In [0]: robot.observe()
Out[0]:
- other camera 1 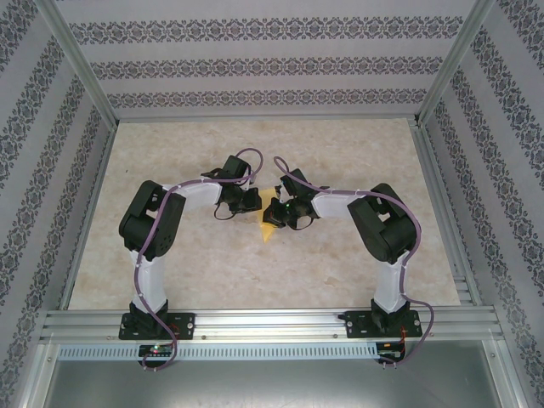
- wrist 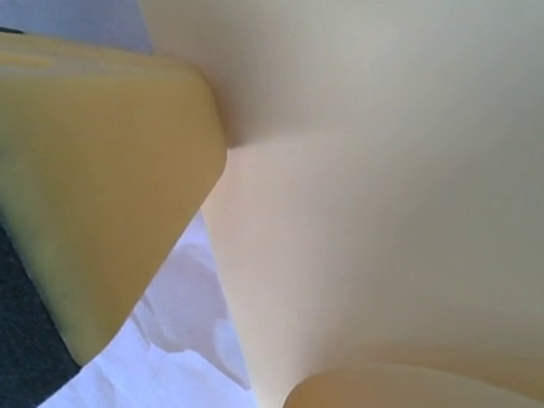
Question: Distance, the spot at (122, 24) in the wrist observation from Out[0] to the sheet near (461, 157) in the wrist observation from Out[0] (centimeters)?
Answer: 6.8 cm

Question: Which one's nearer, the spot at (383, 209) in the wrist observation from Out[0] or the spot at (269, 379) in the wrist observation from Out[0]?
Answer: the spot at (383, 209) in the wrist observation from Out[0]

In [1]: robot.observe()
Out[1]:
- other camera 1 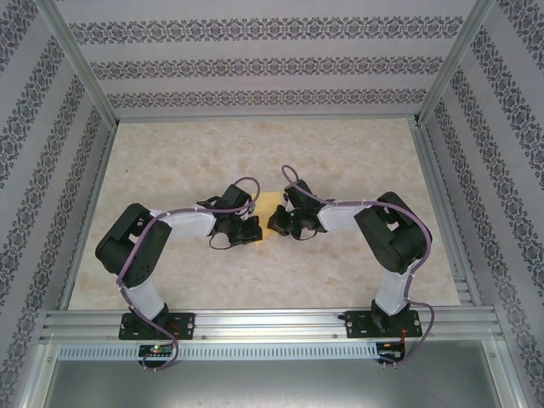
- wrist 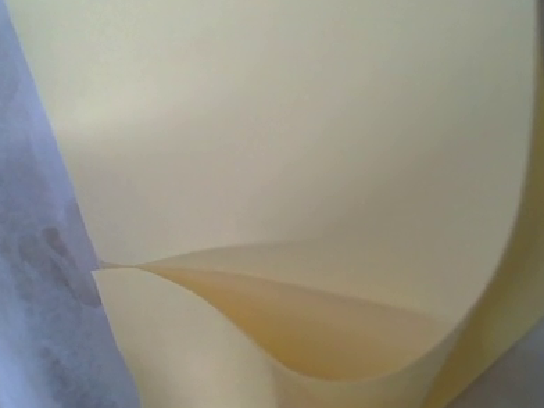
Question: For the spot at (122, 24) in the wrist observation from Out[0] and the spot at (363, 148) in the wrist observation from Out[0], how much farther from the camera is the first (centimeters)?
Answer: 3.0 cm

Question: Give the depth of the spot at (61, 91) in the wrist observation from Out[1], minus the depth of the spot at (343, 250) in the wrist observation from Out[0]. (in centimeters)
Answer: 2.9 cm

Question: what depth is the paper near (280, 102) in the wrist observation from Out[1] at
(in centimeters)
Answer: 7.1 cm

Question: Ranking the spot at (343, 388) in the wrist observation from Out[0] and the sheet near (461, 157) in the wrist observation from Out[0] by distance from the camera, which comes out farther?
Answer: the spot at (343, 388) in the wrist observation from Out[0]

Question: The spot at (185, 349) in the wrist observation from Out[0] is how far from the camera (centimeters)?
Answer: 11.9 cm

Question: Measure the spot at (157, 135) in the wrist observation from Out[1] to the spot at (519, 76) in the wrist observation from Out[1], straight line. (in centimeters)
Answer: 5.8 cm

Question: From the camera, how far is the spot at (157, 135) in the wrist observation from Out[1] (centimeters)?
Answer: 9.1 cm

